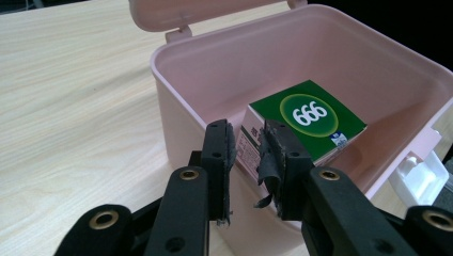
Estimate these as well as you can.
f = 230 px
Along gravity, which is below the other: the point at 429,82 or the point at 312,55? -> the point at 312,55
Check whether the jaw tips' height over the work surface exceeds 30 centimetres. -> no
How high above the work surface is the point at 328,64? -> 7.5 centimetres
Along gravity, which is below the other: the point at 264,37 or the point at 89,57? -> the point at 89,57
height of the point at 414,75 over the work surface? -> 11.1 centimetres
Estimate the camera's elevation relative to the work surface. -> 22.3 centimetres
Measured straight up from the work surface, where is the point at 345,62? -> 8.8 centimetres
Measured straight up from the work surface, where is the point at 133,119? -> 0.0 centimetres
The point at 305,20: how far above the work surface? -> 11.3 centimetres
